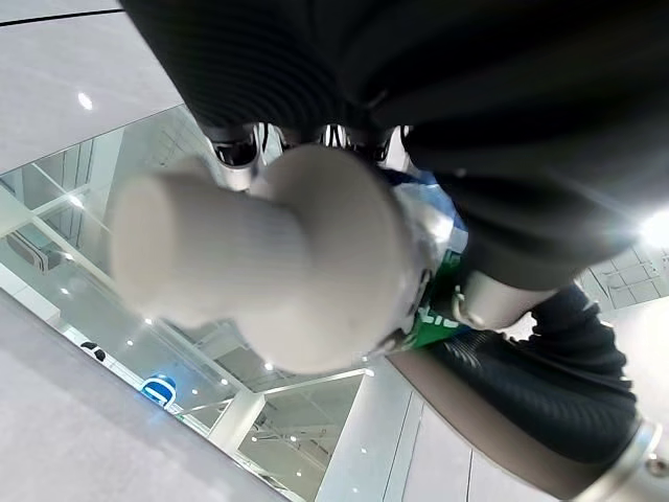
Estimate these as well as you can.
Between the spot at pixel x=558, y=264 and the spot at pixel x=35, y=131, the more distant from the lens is the spot at pixel x=35, y=131.
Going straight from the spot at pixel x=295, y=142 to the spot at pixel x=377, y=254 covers 6.2 centimeters.
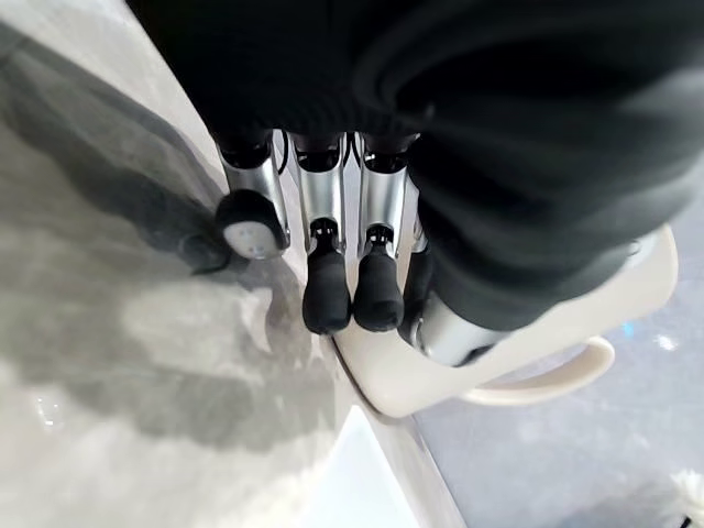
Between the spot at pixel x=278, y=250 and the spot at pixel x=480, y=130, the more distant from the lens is the spot at pixel x=278, y=250.
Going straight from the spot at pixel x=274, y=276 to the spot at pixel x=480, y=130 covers 9.3 centimeters.
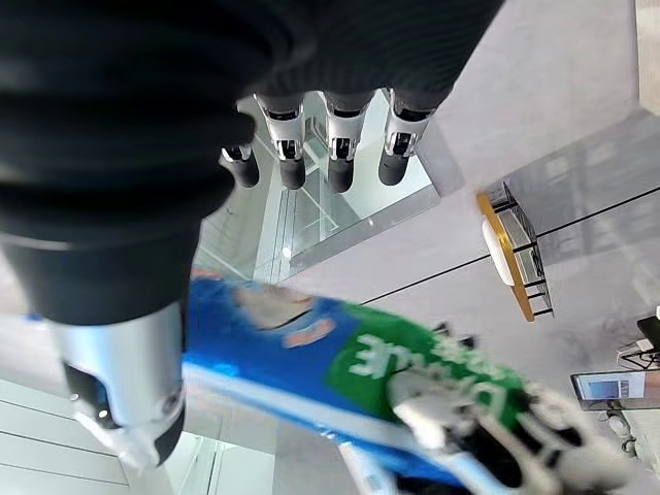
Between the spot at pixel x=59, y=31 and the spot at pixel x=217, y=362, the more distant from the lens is the spot at pixel x=217, y=362.
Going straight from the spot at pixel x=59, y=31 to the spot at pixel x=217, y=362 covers 14.0 centimeters.
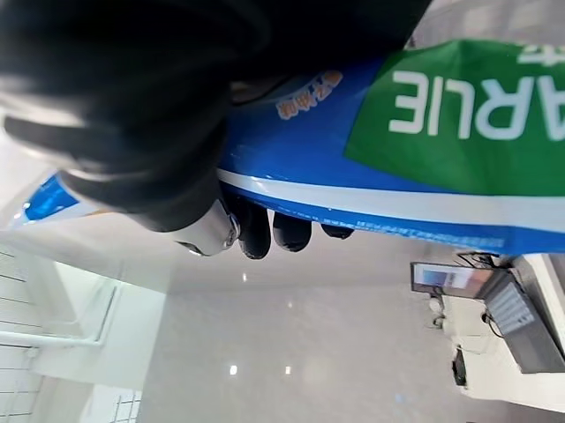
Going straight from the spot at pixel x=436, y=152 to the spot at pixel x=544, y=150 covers 2.4 centimeters.
